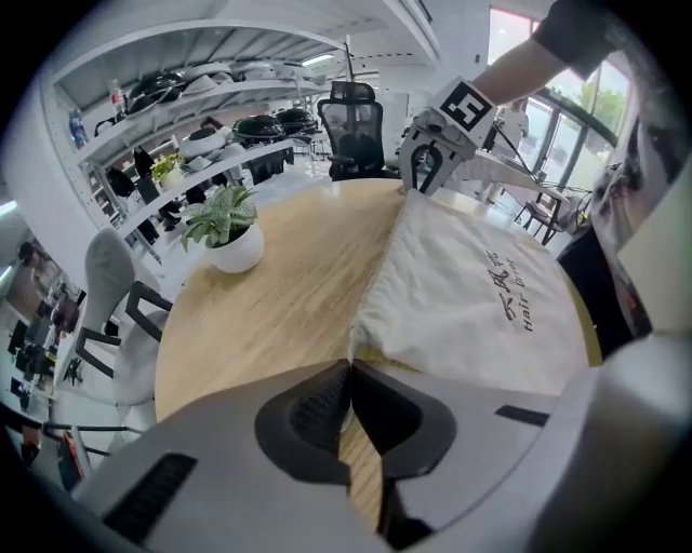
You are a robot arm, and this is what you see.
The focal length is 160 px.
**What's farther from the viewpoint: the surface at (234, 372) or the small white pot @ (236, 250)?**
the small white pot @ (236, 250)

